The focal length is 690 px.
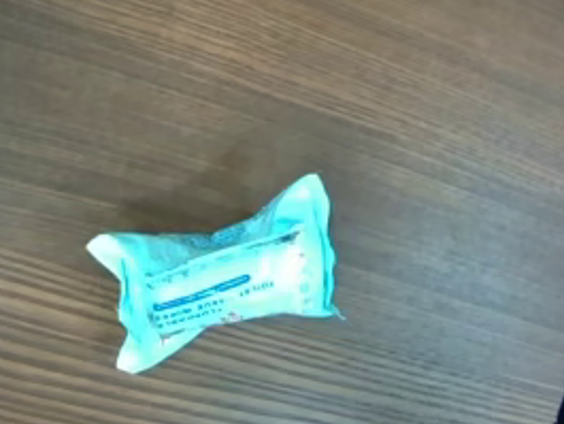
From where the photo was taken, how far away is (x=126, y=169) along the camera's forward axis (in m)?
0.35

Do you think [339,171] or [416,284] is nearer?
[339,171]

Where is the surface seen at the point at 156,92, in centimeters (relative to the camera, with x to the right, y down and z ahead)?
(-6.6, -6.2, 35.2)

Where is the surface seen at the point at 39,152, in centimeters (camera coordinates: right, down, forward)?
(-12.2, -3.0, 33.7)

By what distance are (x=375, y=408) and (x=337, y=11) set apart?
0.24 m

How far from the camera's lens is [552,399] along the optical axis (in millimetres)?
479

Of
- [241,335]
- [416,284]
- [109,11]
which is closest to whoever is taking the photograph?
[109,11]

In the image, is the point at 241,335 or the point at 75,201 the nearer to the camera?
the point at 75,201

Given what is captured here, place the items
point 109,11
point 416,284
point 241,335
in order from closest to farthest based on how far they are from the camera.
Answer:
1. point 109,11
2. point 241,335
3. point 416,284

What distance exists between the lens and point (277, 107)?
37.6 cm

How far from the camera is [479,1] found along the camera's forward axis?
0.41m

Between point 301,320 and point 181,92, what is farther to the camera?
point 301,320

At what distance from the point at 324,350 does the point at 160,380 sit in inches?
3.82

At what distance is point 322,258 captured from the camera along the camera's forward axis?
1.173 feet

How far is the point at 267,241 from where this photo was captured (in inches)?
13.25

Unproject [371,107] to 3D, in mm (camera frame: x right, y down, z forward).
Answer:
(50, -60, 396)

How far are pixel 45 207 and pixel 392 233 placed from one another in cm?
19.8

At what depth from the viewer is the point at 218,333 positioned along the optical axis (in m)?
0.39

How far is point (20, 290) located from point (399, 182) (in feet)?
0.72

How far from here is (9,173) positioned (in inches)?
13.15

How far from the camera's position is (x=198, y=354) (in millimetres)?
386

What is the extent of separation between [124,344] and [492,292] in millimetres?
232

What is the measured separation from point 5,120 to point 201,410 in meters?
0.19
